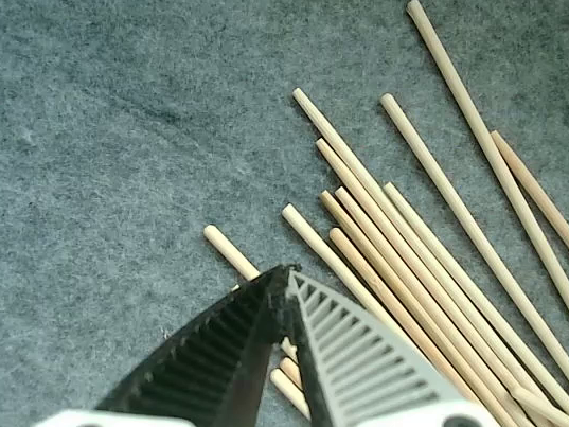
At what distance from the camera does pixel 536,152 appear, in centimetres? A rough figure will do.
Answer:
It's roughly 21 cm from the lens.
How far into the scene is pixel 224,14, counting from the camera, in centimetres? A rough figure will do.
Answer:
The camera is 21 cm from pixel 224,14.
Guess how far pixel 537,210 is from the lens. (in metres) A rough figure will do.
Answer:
That's 0.21 m.
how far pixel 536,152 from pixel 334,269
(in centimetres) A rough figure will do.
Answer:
I get 11 cm.
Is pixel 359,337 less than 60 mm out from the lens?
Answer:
no
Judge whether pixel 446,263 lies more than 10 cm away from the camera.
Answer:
yes
